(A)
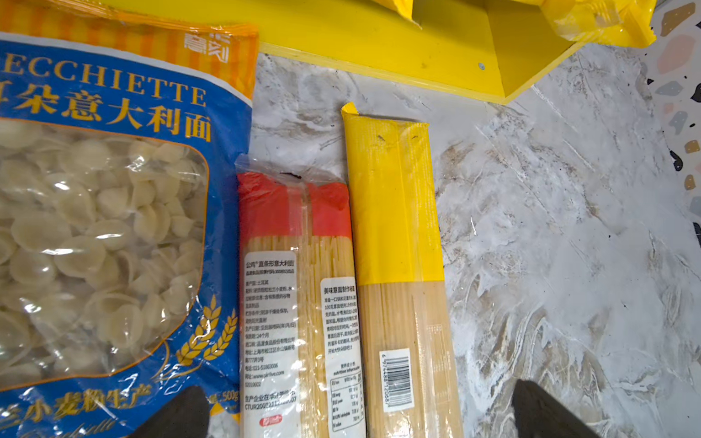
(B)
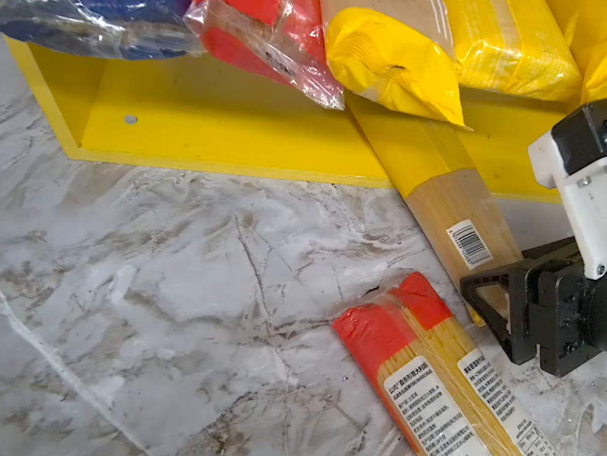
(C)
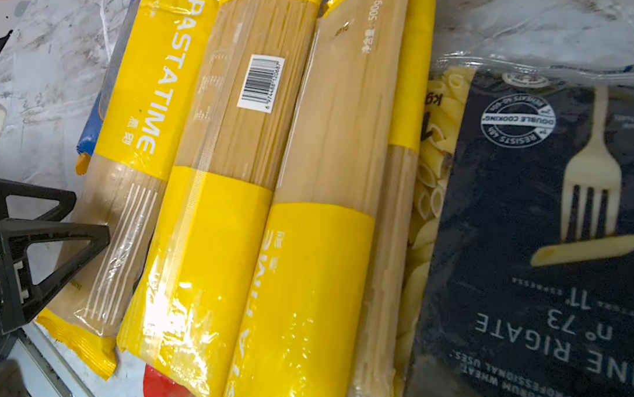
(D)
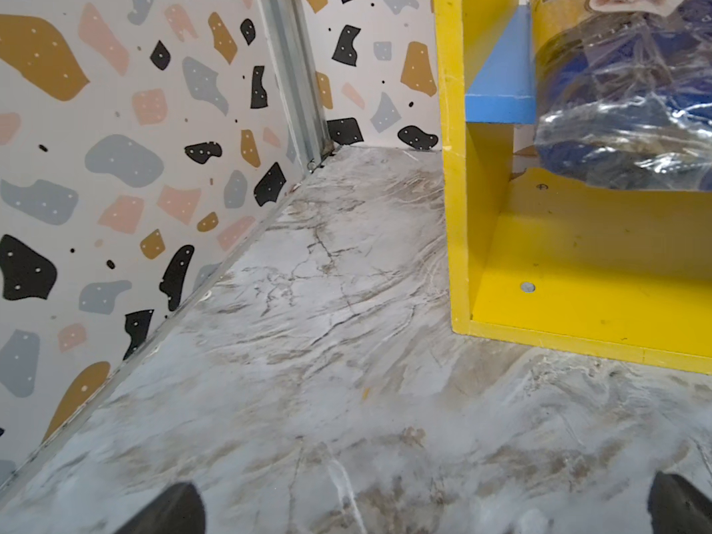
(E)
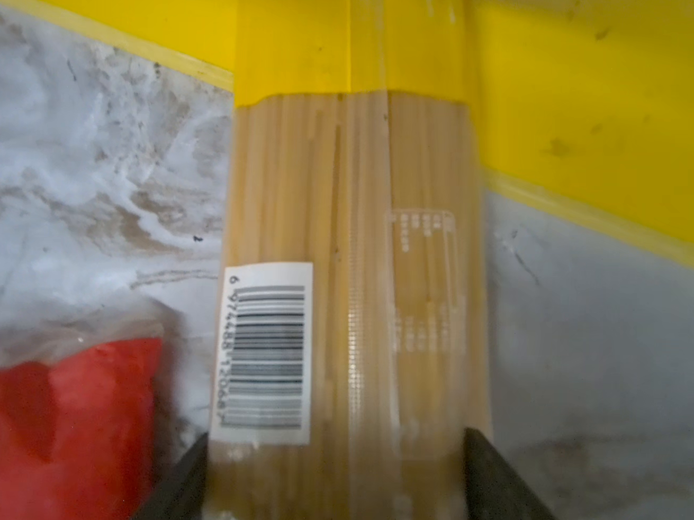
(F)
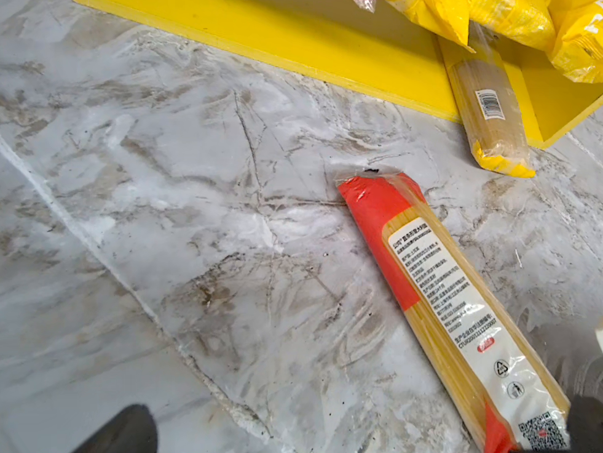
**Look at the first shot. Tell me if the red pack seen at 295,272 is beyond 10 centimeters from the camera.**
Yes.

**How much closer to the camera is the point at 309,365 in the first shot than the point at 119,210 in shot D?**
17.8 centimeters.

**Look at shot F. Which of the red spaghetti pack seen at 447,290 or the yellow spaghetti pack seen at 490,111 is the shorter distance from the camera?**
The red spaghetti pack.

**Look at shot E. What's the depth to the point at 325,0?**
10.9 centimeters.

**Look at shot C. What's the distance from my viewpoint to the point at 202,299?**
24.2 centimeters.

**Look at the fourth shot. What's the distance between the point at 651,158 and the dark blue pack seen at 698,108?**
1.5 centimeters.

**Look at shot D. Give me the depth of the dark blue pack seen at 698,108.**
9.8 centimeters.

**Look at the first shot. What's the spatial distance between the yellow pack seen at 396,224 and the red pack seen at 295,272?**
9.2 centimeters.

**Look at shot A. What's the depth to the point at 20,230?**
16.0 centimeters.

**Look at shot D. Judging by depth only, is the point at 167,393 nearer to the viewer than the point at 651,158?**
No.

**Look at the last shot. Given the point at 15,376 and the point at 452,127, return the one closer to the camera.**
The point at 15,376.

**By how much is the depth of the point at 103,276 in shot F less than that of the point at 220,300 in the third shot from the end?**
7.3 centimeters.

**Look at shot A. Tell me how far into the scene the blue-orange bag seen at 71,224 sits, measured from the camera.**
16.8 centimeters.

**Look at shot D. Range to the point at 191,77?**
41.9 centimeters.

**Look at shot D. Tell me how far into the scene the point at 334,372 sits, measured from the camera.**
27.6 centimeters.

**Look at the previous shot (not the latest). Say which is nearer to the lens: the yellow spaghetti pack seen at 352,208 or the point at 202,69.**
The yellow spaghetti pack seen at 352,208.

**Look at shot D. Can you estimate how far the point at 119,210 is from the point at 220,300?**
10.6 centimeters.

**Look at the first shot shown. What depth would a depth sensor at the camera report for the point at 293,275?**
20.7 centimeters.

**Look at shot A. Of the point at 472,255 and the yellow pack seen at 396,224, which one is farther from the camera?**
The point at 472,255.

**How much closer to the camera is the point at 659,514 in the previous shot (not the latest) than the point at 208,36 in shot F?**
26.7 centimeters.

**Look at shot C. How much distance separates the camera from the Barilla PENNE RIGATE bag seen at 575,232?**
20.3 centimeters.

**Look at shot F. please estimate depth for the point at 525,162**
39.8 centimeters.

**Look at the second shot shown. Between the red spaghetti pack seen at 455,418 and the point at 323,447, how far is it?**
8.9 centimeters.

